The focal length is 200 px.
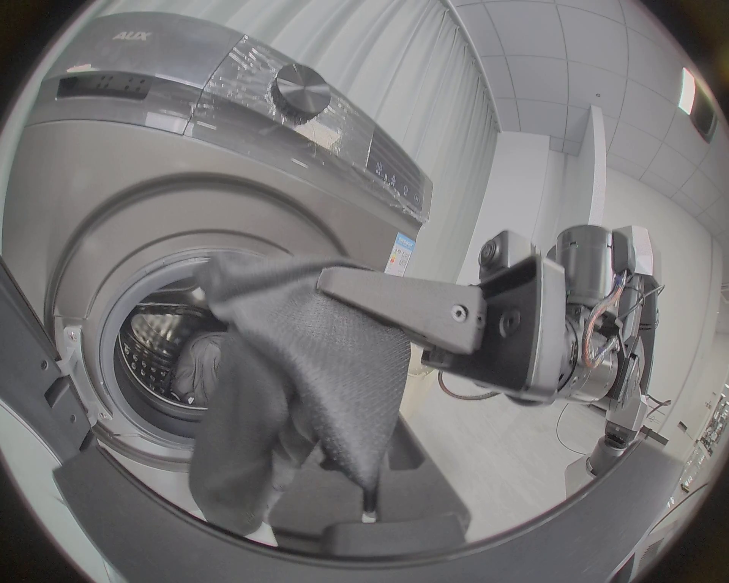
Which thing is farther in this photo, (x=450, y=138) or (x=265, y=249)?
(x=450, y=138)

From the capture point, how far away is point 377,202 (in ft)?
0.86

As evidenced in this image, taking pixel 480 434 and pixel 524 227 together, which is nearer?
pixel 480 434

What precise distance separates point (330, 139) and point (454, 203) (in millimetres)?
1775

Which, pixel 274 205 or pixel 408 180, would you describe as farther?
pixel 408 180

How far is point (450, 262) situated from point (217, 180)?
85.03 inches

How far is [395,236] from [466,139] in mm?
1867

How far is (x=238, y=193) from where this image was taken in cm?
15.4

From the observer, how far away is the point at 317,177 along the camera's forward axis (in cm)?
19.2

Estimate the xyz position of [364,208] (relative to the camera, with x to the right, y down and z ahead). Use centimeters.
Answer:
(0.0, -11.0, 25.5)

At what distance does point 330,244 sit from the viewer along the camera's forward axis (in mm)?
247

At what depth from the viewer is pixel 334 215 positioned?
229 millimetres

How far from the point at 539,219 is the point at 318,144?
2704 mm

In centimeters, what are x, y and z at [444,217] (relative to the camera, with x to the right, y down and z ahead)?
(68.1, -62.1, 154.8)

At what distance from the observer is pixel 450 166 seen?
52.21 inches

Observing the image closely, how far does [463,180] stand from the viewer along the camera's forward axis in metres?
1.57

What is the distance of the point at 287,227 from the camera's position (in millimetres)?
203
